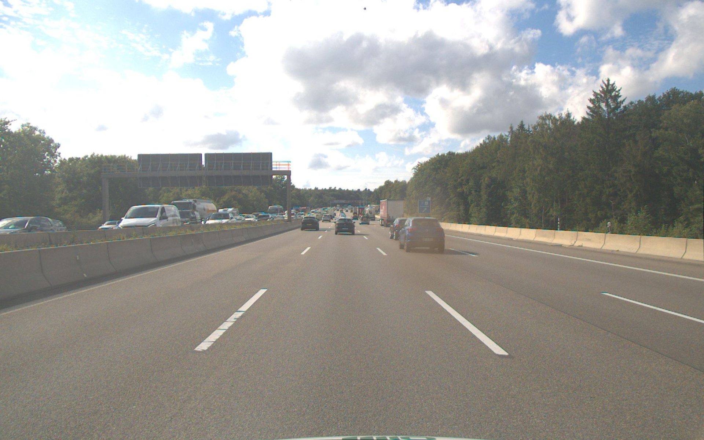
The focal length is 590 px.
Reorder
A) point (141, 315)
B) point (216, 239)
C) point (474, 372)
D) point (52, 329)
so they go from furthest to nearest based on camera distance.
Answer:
point (216, 239) > point (141, 315) > point (52, 329) > point (474, 372)

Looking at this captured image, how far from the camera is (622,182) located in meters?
78.9

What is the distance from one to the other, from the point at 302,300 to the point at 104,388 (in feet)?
19.1

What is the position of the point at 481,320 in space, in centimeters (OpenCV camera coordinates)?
(190, 153, 914)

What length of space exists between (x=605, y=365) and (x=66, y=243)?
12728mm

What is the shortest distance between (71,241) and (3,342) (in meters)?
9.58

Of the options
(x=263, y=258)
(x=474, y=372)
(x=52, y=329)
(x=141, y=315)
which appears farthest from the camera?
(x=263, y=258)

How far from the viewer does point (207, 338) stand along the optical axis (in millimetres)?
7567

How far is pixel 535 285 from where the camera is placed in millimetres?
13816

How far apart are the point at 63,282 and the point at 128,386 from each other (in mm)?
8071

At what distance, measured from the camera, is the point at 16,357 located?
6.46 m

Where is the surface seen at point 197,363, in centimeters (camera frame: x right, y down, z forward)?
(-167, 146, 615)

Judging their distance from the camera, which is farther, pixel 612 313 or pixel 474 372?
pixel 612 313

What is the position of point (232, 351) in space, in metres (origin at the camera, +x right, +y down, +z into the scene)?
(-1.44, 1.47, 6.79)

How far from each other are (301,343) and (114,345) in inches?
86.3

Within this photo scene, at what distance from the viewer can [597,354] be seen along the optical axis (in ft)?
22.2

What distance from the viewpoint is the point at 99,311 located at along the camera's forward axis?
31.4 ft

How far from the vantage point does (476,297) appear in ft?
37.7

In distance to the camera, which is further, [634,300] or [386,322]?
[634,300]

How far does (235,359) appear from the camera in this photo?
20.9 ft

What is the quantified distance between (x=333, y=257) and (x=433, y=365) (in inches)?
649

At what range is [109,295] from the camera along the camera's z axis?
11600 mm

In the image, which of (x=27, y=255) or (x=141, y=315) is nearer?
(x=141, y=315)
